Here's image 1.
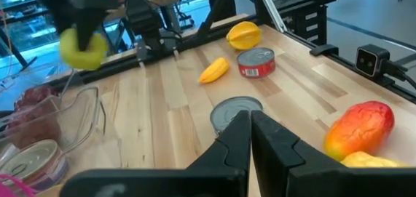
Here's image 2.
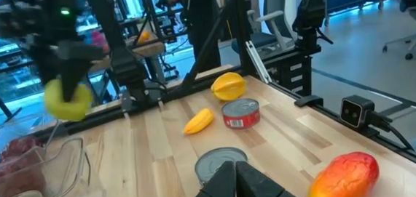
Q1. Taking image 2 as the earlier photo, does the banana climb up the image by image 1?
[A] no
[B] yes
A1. B

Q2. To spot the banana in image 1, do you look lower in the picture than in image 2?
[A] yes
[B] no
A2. B

